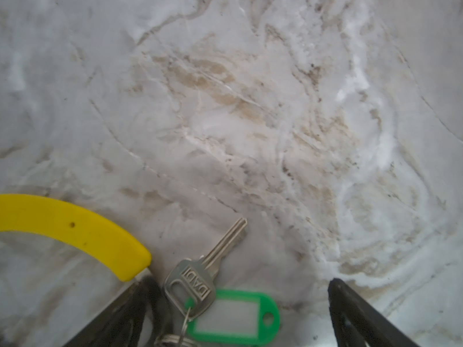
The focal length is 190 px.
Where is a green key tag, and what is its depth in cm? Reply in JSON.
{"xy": [240, 319], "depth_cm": 10.0}
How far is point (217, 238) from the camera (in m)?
0.10
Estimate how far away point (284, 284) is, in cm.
10.4
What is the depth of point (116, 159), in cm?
10.7
